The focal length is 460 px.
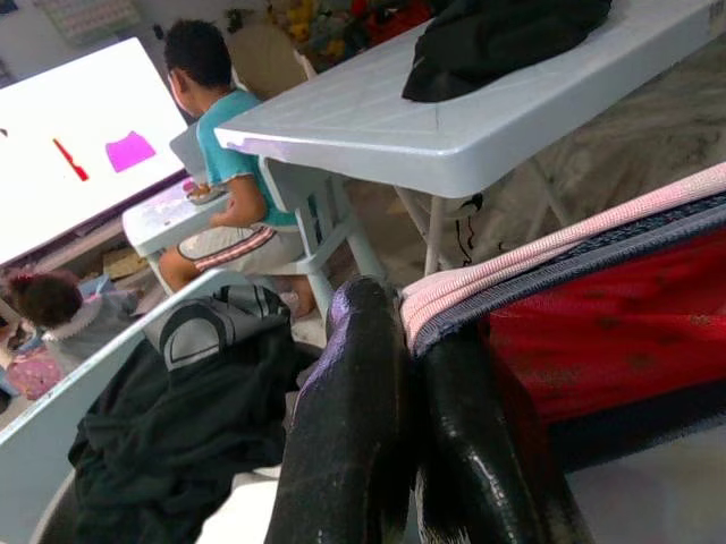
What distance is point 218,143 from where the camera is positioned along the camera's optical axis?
1077 millimetres

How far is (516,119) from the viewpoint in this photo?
0.394 m

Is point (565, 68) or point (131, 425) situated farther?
point (565, 68)

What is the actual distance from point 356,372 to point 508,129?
0.375 m

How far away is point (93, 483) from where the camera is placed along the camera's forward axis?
1.226 ft

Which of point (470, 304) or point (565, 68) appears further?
point (565, 68)

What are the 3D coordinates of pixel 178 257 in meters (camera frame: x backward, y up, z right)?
(-1.315, 0.031, -0.533)

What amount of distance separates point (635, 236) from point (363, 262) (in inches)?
56.16

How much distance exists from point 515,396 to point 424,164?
37.0 cm

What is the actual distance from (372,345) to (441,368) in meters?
0.010

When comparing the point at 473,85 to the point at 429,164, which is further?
the point at 473,85

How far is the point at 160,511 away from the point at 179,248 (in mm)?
1072

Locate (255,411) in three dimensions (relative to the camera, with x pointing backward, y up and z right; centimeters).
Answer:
(-33.7, -10.5, -8.0)

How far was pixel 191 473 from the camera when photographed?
0.338m

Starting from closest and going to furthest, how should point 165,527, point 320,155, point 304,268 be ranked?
point 165,527
point 320,155
point 304,268

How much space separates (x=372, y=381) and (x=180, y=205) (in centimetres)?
157.2

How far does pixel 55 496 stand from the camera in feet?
1.436

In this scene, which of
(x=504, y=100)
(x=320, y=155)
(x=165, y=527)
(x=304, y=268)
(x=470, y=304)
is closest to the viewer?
(x=470, y=304)

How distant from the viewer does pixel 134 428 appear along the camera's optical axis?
351 millimetres

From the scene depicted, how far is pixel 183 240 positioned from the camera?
1.399 meters

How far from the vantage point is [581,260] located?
0.223 feet

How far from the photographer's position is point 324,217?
130.0 cm

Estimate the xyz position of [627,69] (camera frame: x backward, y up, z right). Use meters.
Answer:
(-0.453, 0.196, 0.259)
